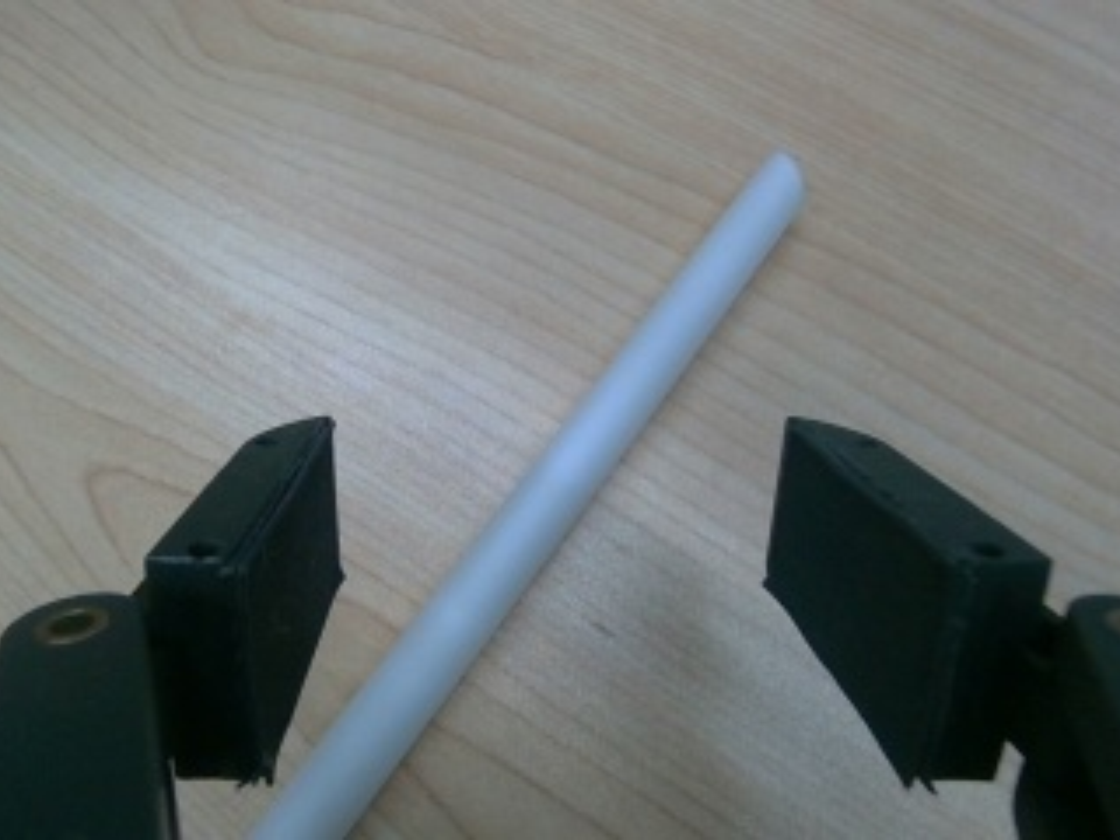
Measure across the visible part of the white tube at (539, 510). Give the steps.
Real size: about 1.1 cm
Opposite edges: (516, 493), (567, 531)
Apparent size = sqrt((567 - 516)^2 + (531 - 493)^2) = 64 px
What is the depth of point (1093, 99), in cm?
17.1
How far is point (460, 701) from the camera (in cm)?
13.0
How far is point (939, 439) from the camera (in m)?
0.143
